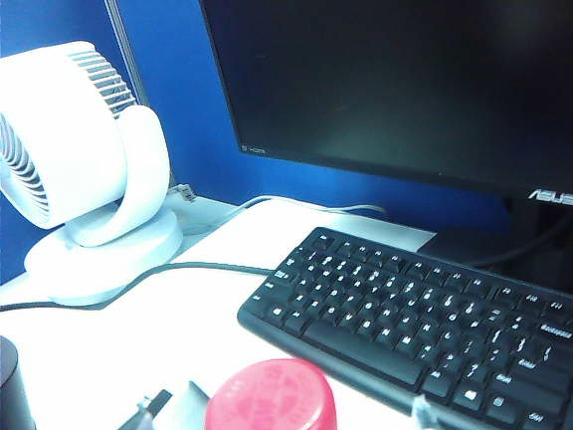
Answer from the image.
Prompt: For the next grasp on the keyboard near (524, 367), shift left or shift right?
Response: Right.

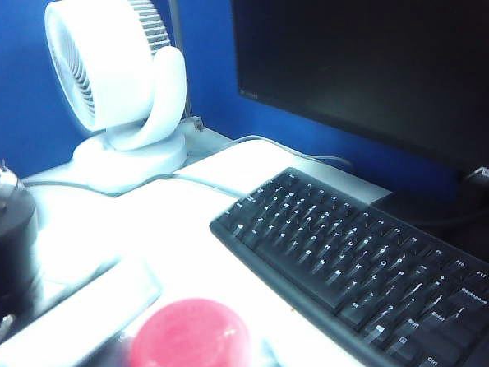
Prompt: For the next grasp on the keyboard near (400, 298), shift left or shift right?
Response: Right.

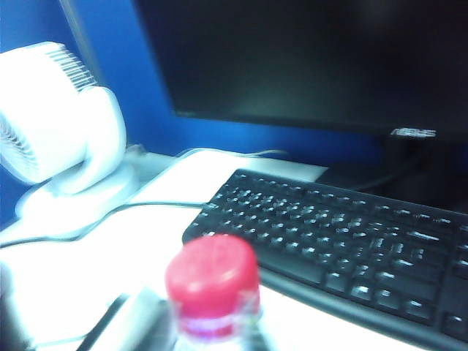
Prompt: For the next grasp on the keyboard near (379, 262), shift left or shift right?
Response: Right.

